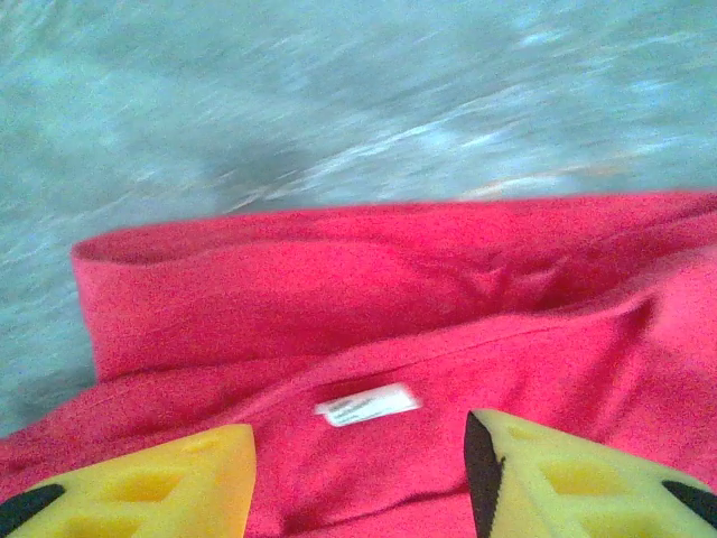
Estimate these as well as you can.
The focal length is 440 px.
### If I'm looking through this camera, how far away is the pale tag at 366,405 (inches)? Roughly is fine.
6

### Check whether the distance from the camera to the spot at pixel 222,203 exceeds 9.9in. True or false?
false

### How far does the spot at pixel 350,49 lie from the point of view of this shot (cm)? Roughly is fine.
13

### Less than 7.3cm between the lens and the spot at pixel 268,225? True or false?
false

